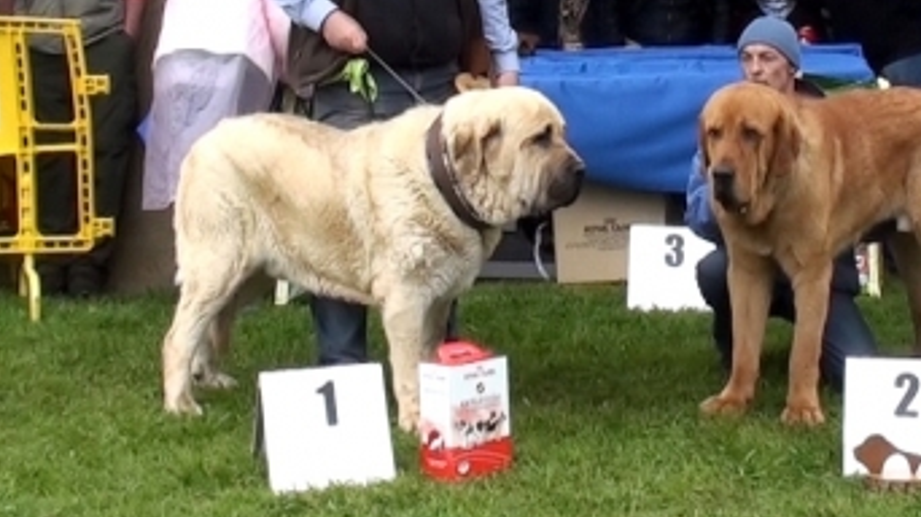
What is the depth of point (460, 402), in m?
6.277
